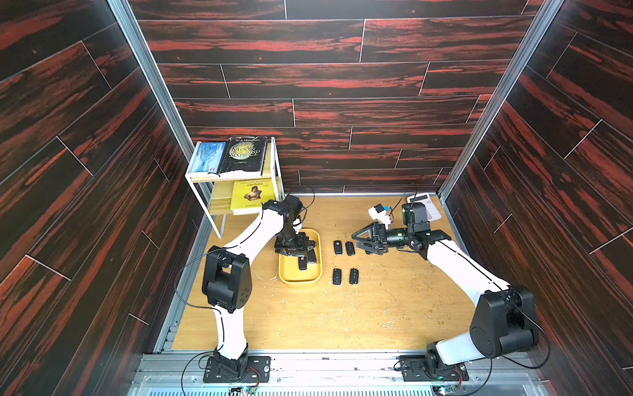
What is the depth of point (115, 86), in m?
0.674
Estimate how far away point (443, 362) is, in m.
0.636
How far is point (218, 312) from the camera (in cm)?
55.5
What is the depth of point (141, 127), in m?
0.772
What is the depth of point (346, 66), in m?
0.790
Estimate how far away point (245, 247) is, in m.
0.537
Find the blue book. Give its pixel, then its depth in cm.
(206, 162), 85.6 cm
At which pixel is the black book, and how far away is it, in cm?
(242, 158), 86.4 cm
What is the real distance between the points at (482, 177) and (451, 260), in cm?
61.2
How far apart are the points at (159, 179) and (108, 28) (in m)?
0.431
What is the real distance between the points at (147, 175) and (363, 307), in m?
0.869
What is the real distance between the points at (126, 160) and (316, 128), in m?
0.642
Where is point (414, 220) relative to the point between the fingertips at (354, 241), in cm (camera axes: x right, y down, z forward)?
15.0, -6.5, -10.8
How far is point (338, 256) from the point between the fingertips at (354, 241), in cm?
25.5
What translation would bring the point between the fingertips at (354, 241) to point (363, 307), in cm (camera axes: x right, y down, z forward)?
4.8, 25.1, 9.9
